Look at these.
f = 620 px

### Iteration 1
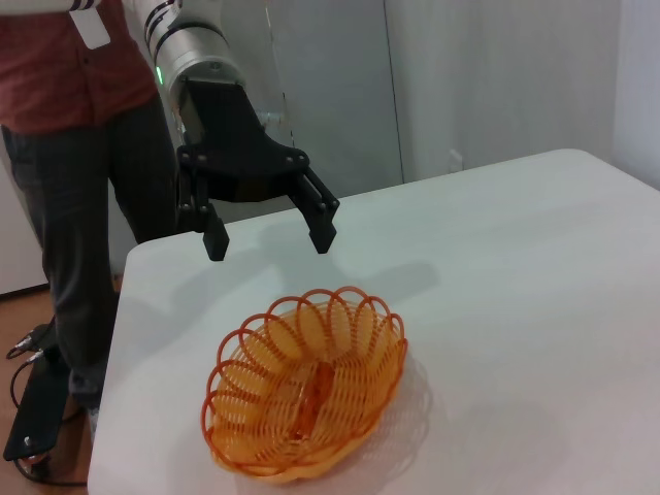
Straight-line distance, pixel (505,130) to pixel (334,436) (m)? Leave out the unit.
0.869
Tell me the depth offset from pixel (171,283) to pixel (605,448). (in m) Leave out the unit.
-0.245
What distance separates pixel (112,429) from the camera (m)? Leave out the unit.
0.479

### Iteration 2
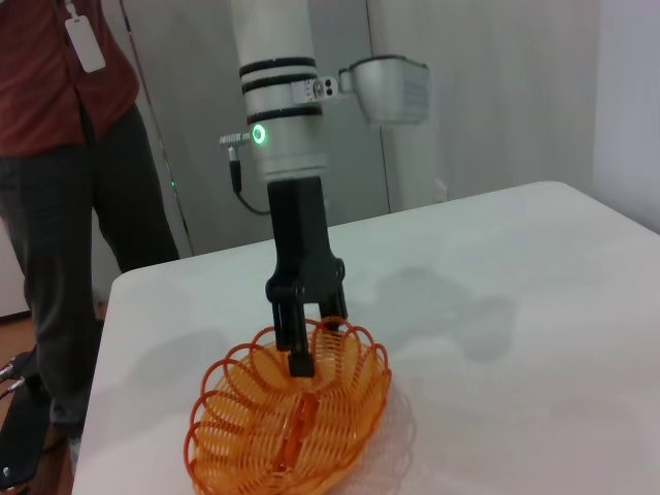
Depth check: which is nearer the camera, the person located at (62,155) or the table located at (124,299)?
table
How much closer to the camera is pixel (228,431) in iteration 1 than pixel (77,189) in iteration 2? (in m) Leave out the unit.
0.760
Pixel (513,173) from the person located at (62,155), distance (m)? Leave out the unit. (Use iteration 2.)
0.810

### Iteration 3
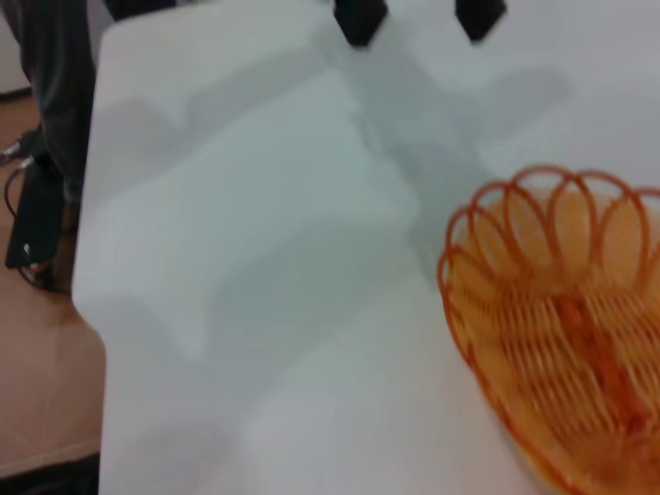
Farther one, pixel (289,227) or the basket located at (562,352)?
pixel (289,227)
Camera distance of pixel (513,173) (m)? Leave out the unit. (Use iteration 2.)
1.095
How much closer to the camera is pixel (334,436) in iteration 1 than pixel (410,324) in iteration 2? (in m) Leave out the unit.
0.167
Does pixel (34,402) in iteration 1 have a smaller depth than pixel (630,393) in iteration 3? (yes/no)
No
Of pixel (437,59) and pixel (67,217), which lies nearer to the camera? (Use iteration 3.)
pixel (437,59)
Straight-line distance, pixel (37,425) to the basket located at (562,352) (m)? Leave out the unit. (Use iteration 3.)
1.183
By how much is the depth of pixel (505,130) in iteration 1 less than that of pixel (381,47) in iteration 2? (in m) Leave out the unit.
0.487
